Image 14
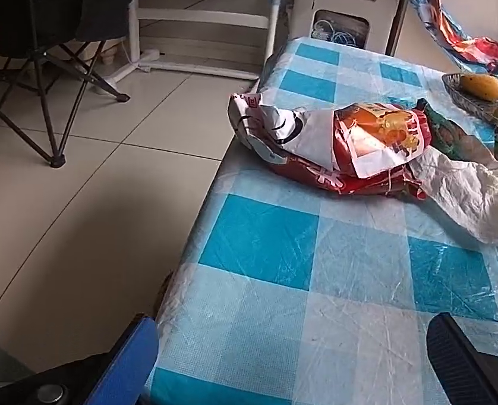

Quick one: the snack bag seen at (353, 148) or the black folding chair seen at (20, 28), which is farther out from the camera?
The black folding chair.
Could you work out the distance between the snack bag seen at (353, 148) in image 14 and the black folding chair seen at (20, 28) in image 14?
88.0 cm.
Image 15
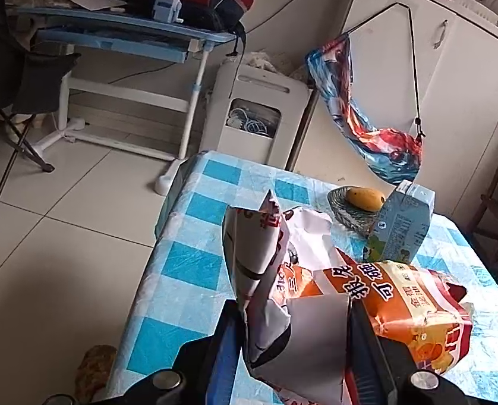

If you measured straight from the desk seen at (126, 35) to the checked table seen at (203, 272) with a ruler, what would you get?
102.0 cm.
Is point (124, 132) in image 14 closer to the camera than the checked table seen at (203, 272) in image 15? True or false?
False.
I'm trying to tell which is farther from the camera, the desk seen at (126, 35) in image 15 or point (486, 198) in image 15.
Point (486, 198) in image 15.
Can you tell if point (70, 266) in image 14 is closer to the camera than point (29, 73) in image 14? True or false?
True.
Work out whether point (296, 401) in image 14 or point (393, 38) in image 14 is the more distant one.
Point (393, 38) in image 14.
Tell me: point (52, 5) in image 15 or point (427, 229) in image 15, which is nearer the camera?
Point (427, 229) in image 15.
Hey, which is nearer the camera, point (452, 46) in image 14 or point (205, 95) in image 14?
Point (452, 46) in image 14.
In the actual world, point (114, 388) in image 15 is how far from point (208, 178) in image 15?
34.4 cm.
